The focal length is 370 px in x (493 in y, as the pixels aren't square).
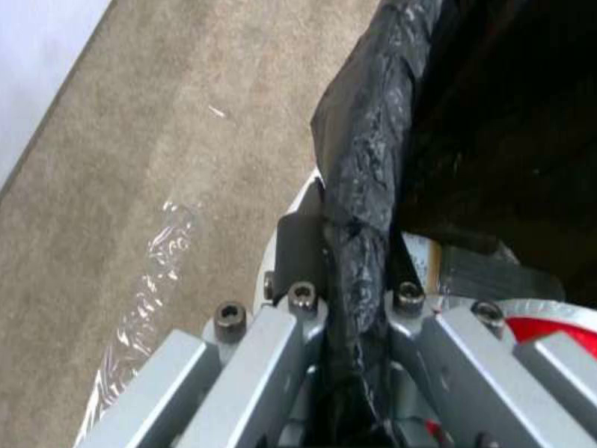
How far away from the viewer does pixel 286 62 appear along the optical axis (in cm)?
62.9

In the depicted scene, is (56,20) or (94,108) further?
(94,108)

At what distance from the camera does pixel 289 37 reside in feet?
2.145

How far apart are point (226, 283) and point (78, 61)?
0.324 m

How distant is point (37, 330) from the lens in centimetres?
40.5

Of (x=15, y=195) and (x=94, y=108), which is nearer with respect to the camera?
(x=15, y=195)

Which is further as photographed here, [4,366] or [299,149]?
[299,149]

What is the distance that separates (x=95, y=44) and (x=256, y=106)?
252 millimetres

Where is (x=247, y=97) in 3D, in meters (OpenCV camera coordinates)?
(-0.082, -0.152, 0.579)

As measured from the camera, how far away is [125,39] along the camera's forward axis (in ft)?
1.839

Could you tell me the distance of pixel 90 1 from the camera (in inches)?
19.38

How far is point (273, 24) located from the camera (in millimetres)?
655

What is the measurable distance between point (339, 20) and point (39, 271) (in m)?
0.582

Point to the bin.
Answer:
(538, 126)

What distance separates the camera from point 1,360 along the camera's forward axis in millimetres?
389

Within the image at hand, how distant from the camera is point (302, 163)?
22.28 inches

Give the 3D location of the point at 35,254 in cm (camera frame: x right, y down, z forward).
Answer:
(-31.2, 2.7, 43.0)

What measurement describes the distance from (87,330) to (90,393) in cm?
5.2
